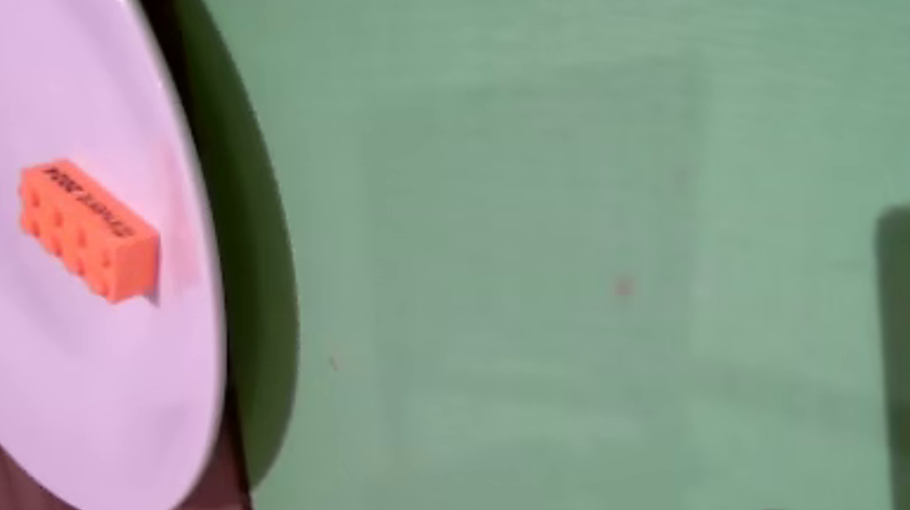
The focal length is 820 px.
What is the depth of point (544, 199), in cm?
12.9
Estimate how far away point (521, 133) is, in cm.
12.8
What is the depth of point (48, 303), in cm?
24.4
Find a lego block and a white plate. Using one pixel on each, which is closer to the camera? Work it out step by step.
Lego block: at (81, 223), depth ≈ 18.6 cm
White plate: at (1, 55), depth ≈ 21.0 cm
Depths: 18.6 < 21.0
Answer: lego block
